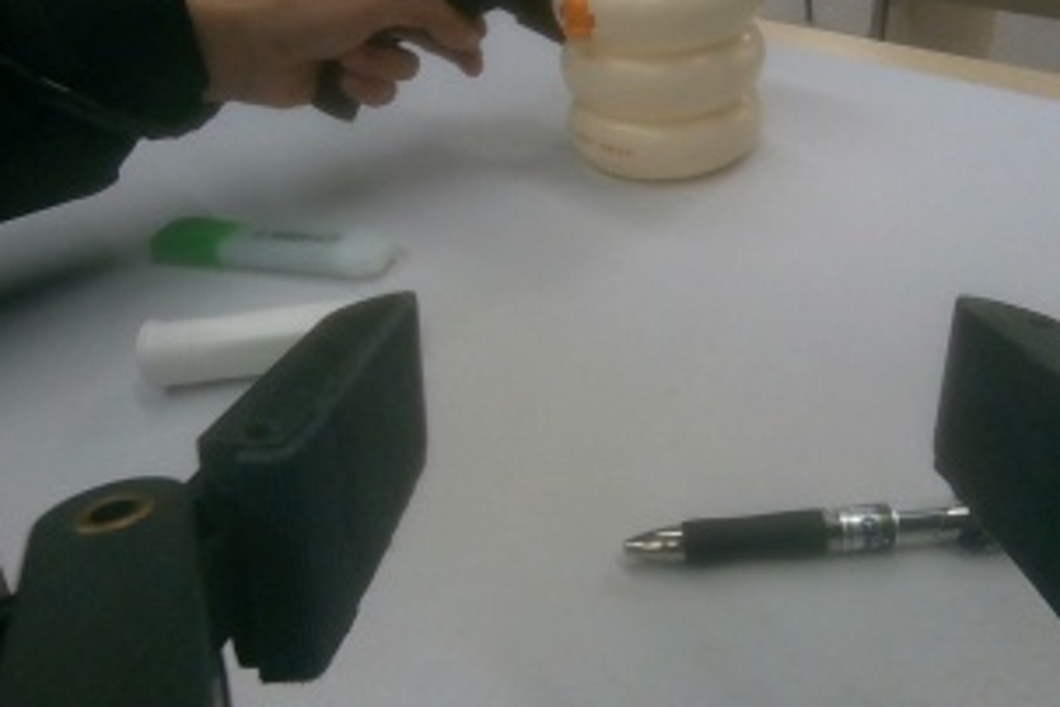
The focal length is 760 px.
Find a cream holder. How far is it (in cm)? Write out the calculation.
Pixel: (662, 57)
Opposite edges: (561, 57), (760, 57)
Size in pixels = 760 - 561 = 199 px
Real size ~ 9.7 cm
Distance from the camera = focal length * real size / size in pixels = 760 * 9.7 / 199 = 37.0 cm
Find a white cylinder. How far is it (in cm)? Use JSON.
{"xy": [229, 344], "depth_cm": 27.6}
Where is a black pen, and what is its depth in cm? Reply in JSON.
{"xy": [809, 533], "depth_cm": 20.4}
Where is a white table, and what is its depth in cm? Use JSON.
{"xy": [953, 218], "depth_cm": 34.0}
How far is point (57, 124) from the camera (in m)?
0.308
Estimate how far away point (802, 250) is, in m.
0.329
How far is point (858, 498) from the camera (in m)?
0.223
